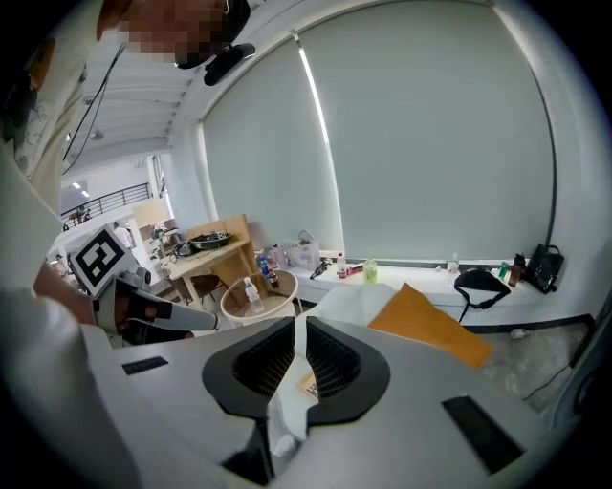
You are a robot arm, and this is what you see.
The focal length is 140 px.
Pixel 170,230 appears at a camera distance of 94 inches.
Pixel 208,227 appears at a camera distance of 69 inches.
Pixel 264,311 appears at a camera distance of 32 inches.
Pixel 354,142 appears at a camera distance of 32 inches.
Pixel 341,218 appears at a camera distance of 42 inches.
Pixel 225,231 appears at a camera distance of 63 inches.
